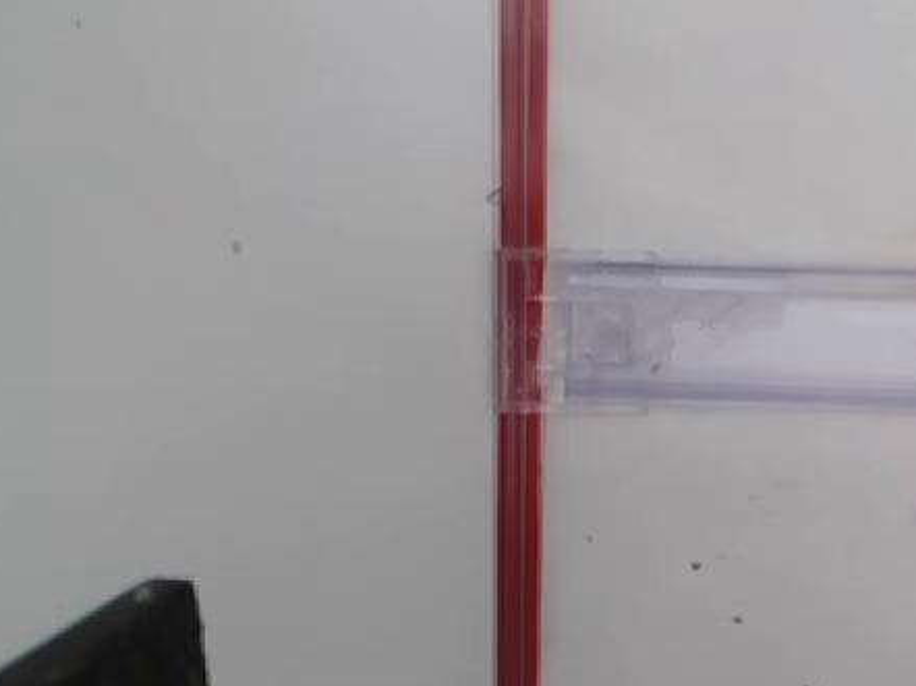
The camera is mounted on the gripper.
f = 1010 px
Operator check: the red strip at (523, 440) left or right of TCP?
[A] right [B] left
[B] left
Forward gap along the gripper's axis between gripper tips and the red strip at (523, 440)?
[A] 2.4 in [B] 4.9 in
[B] 4.9 in
